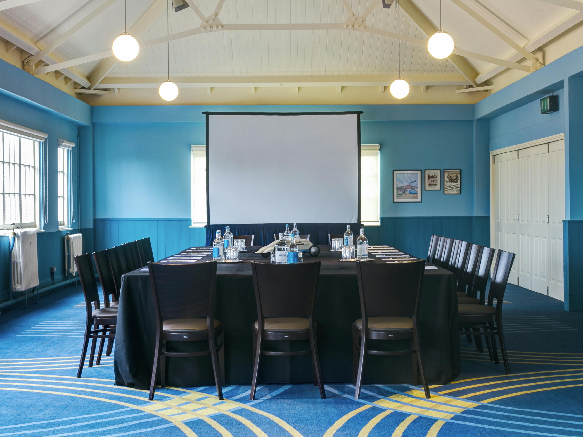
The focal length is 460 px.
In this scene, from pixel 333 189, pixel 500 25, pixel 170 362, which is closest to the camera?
pixel 170 362

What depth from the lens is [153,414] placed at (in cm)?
297

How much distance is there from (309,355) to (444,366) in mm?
1002

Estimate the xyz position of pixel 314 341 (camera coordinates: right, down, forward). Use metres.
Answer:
(0.16, 0.86, 3.21)

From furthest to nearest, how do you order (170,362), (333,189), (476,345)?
(333,189), (476,345), (170,362)

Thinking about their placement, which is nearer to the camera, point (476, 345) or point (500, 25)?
point (476, 345)

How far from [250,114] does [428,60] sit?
3.35 m

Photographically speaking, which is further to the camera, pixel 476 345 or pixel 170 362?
pixel 476 345

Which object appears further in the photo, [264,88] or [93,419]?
[264,88]

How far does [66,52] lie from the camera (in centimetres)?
724

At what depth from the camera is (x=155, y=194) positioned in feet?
28.7

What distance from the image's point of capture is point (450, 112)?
863 centimetres

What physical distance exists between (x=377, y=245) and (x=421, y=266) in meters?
3.04

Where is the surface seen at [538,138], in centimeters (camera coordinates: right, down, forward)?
(375, -122, 699)

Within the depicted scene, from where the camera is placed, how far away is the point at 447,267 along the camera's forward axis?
4.87 m

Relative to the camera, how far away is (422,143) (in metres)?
8.77

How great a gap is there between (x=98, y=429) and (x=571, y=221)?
19.0ft

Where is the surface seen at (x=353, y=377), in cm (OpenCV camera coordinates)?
(46, 119, 345)

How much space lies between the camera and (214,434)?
2.72 m

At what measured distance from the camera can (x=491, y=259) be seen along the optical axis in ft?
12.7

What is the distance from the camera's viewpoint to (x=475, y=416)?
2.90 meters

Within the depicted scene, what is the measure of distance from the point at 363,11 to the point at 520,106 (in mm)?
3009

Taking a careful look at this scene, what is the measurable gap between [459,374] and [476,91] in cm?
673
